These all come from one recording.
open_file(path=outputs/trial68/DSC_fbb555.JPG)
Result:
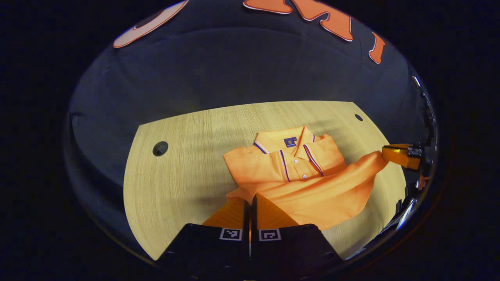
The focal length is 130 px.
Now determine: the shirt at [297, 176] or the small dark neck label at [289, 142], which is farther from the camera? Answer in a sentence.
The small dark neck label, it's more distant.

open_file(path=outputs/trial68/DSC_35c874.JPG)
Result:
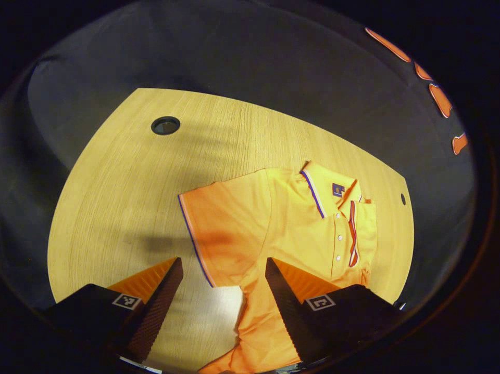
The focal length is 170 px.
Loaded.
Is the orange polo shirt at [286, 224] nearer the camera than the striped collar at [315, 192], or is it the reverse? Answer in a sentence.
It's the orange polo shirt.

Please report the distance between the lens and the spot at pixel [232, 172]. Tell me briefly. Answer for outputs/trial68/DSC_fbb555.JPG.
Approximately 282 millimeters.

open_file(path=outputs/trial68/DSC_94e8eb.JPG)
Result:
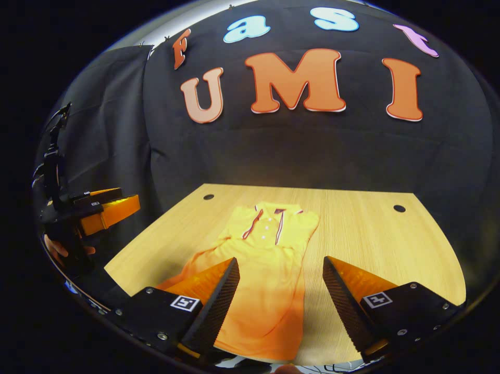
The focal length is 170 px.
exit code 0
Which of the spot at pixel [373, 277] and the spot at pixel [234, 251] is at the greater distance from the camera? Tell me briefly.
Looks like the spot at pixel [234, 251].

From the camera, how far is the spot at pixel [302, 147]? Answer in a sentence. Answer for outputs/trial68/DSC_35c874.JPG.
The depth is 342 millimeters.

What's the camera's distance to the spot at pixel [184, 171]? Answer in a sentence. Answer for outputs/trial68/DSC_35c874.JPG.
It's roughly 241 millimeters from the lens.

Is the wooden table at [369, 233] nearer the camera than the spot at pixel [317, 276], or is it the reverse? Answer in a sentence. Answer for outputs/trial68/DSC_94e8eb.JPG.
I'd say the spot at pixel [317, 276].

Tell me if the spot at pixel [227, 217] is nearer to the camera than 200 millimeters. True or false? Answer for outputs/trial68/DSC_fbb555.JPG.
True

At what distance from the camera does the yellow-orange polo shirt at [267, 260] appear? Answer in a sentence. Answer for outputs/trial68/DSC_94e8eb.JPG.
I'd say 366 millimeters.

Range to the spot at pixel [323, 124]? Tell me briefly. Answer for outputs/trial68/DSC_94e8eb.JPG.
Roughly 534 millimeters.

